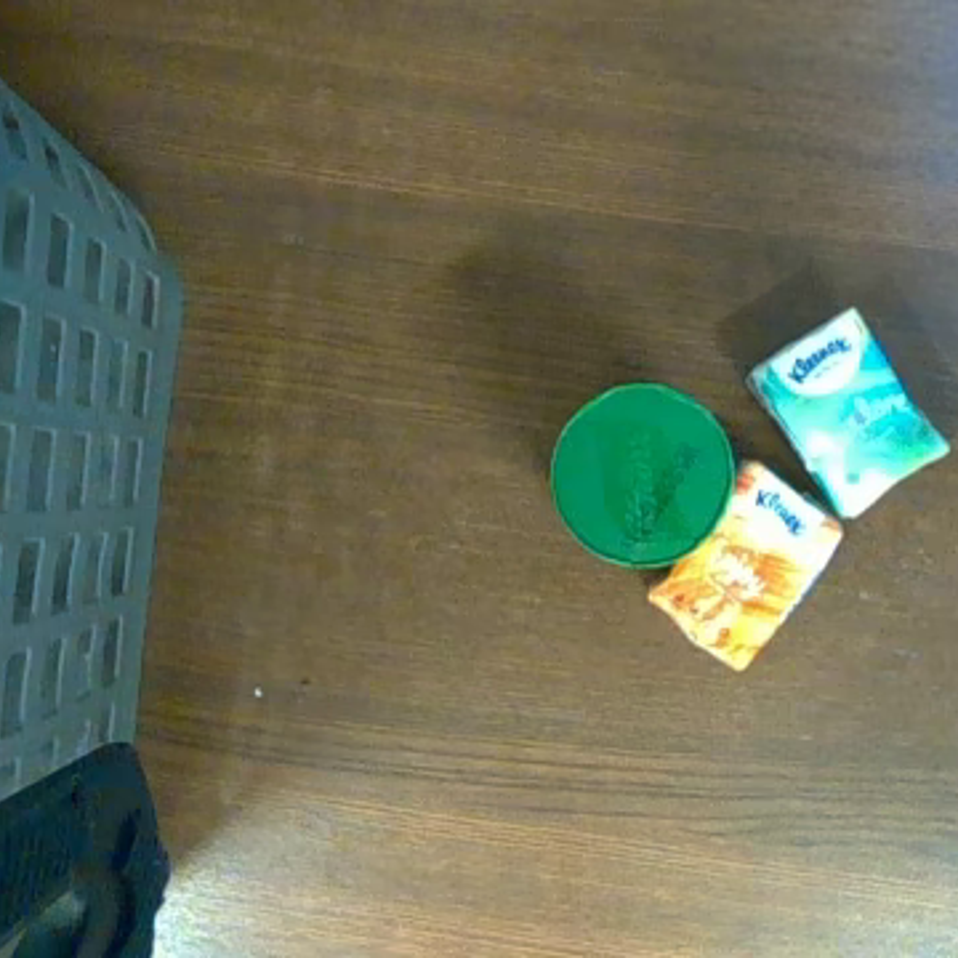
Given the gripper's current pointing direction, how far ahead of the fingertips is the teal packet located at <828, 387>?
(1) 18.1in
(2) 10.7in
(2)
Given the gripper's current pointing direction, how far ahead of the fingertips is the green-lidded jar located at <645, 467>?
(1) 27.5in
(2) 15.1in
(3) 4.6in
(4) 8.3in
(4)
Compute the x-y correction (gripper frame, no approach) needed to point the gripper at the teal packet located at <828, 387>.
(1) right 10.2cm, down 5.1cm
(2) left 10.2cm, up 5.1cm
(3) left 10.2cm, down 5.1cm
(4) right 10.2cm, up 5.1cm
(1)
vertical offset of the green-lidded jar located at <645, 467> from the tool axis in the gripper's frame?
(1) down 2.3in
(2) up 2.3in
(1)
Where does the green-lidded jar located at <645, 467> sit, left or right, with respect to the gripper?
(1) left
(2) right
(2)
